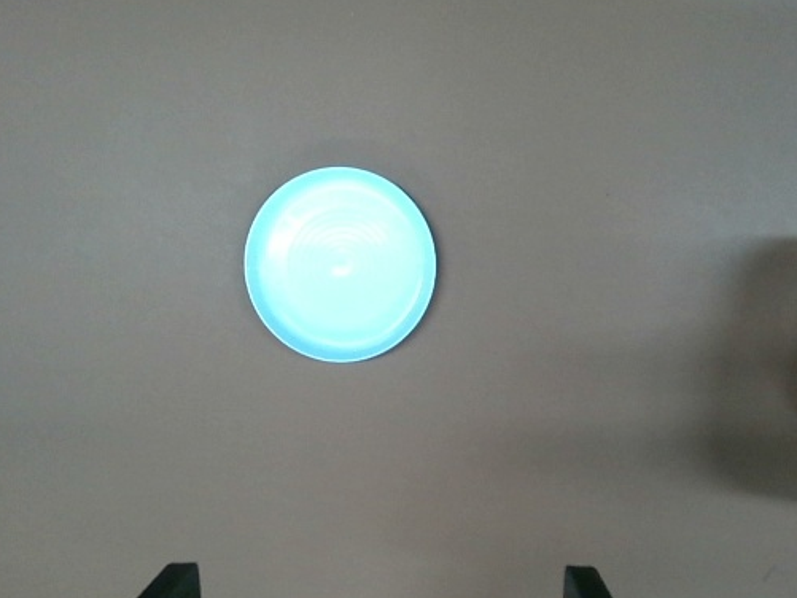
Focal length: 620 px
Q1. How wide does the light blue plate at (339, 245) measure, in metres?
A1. 0.184

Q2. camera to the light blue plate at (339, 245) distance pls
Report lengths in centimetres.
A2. 59.4

